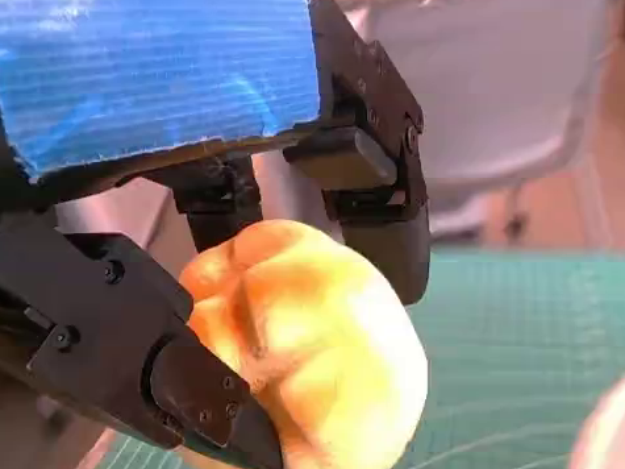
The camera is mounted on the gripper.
the spot at column 254, row 438 depth:
0.10 m.
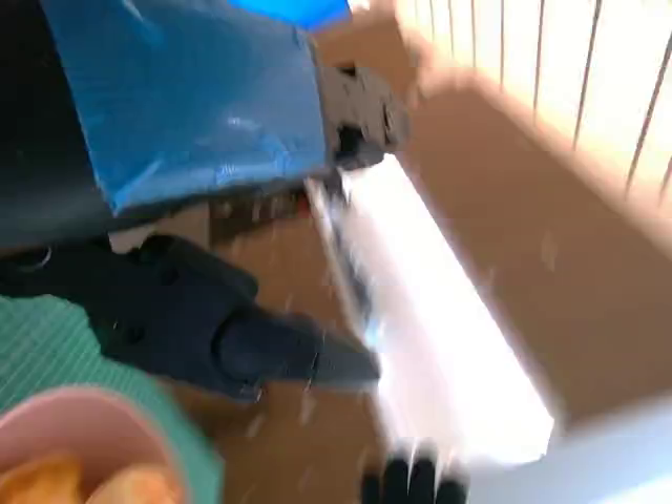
the spot at column 653, row 206 depth:
2.22 m.
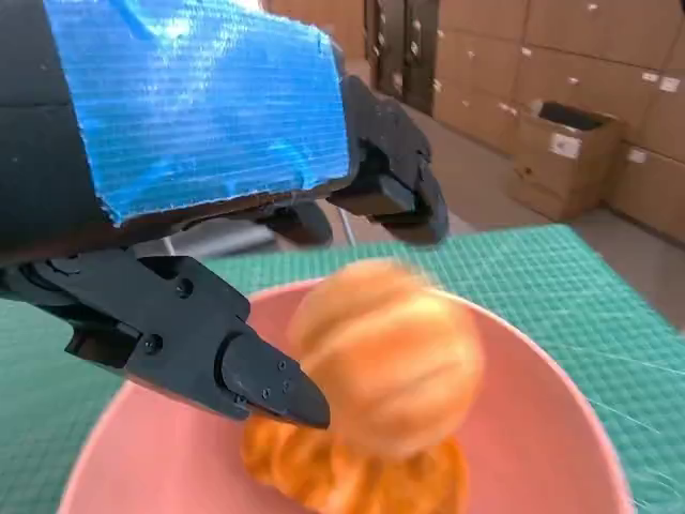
the spot at column 538, row 439 depth:
0.19 m.
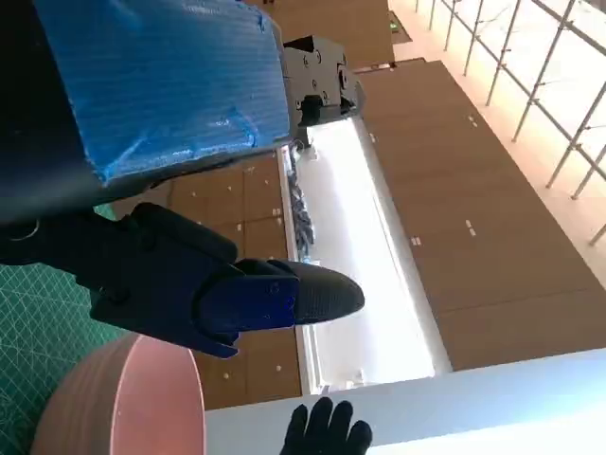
the spot at column 314, row 15 depth:
3.22 m.
